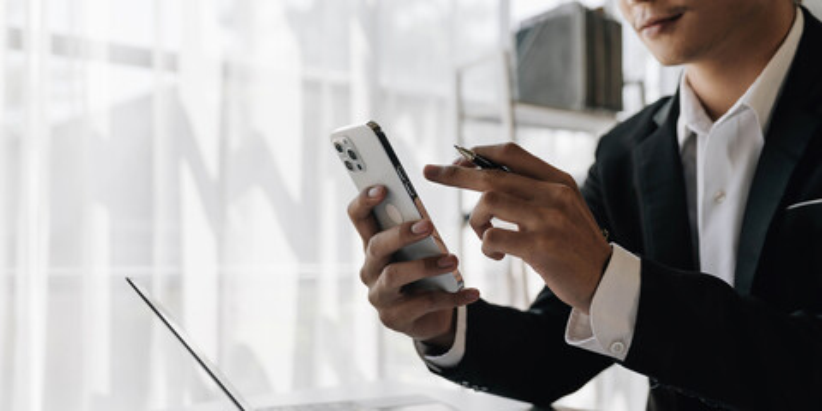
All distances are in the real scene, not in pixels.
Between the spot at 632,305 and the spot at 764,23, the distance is 43.2 centimeters.
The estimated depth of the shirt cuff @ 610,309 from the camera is 90.1 centimeters.
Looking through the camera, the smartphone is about 94.6 centimeters away.
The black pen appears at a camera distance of 86.8 centimeters.
